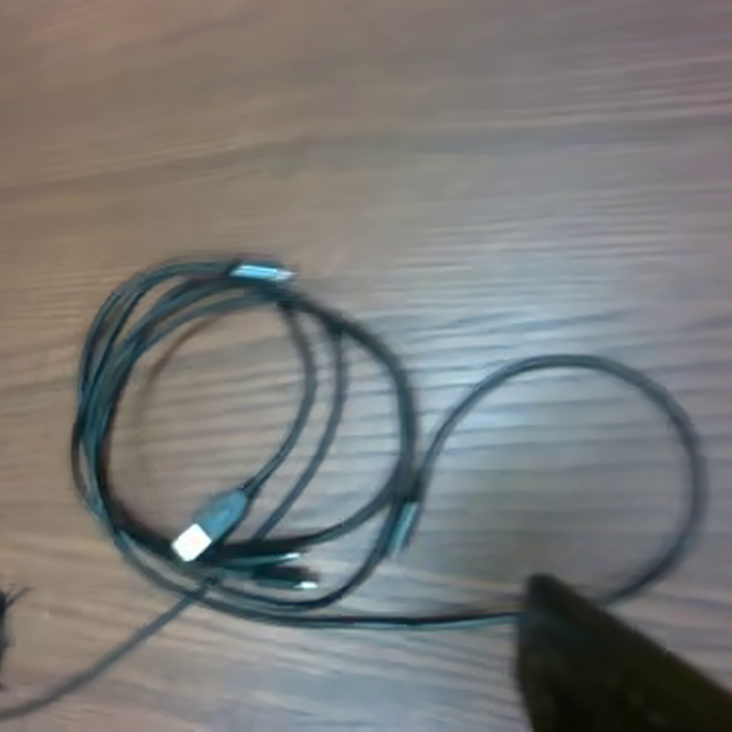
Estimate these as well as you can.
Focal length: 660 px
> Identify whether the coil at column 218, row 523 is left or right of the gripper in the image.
Left
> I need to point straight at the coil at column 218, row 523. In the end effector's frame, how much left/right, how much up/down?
Left: 0.028 m, down: 0.142 m
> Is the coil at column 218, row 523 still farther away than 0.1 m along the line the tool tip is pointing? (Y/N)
Y
